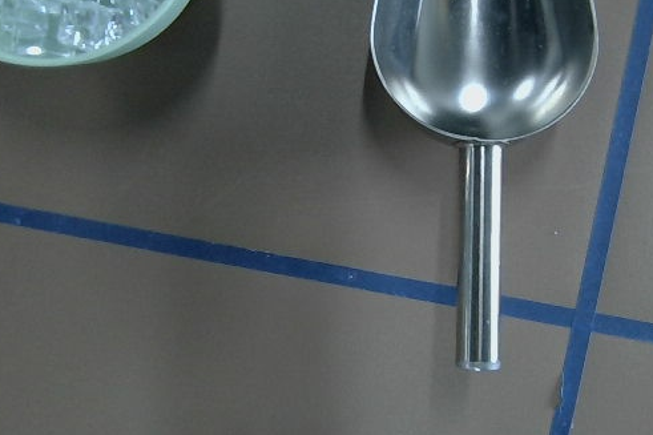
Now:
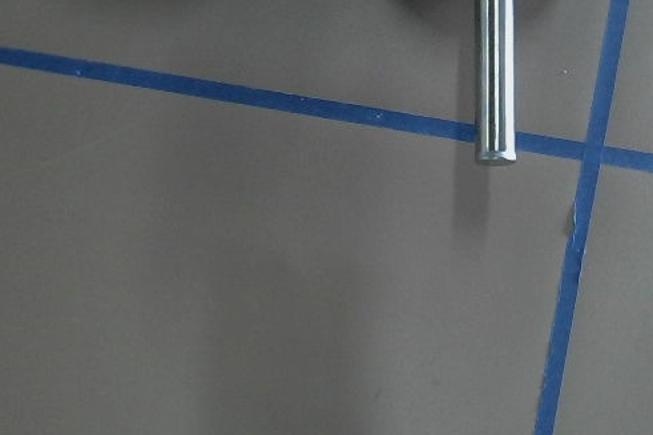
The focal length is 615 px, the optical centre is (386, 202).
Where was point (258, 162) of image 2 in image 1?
[219, 324]
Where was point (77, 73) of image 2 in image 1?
[17, 222]
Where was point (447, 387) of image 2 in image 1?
out of view
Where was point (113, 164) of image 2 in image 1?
[58, 323]
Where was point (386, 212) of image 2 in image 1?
[358, 380]
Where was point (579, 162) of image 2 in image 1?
[568, 330]
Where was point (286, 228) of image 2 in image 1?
[249, 395]
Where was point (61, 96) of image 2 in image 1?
out of view
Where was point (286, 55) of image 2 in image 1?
[250, 207]
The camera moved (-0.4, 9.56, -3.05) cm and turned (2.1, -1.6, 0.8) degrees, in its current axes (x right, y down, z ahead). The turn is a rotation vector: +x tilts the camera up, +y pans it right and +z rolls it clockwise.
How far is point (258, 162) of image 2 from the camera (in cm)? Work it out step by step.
In image 1: (219, 324)
Lens distortion: small
Without the rotation = (219, 324) rotated by (-2.1, 1.6, -0.8) degrees = (238, 349)
Parallax in y = 349 - 162 = 187 px
Pixels from centre = 349 - 202 = 147 px
Depth = (focal length * move down - pixels from centre * move ahead) / parallax = (615 * 9.56 - 147 * (-3.05)) / 187 = (5879.4 - (-448.35)) / 187 = 6327.75 / 187 = 33.8 cm
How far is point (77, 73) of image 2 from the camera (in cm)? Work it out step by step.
In image 1: (17, 222)
Lens distortion: small
Without the rotation = (17, 222) rotated by (-2.1, 1.6, -0.8) degrees = (40, 249)
Parallax in y = 249 - 73 = 176 px
Pixels from centre = 249 - 202 = 47 px
Depth = (focal length * move down - pixels from centre * move ahead) / parallax = (615 * 9.56 - 47 * (-3.05)) / 176 = (5879.4 - (-143.35)) / 176 = 6022.75 / 176 = 34.2 cm
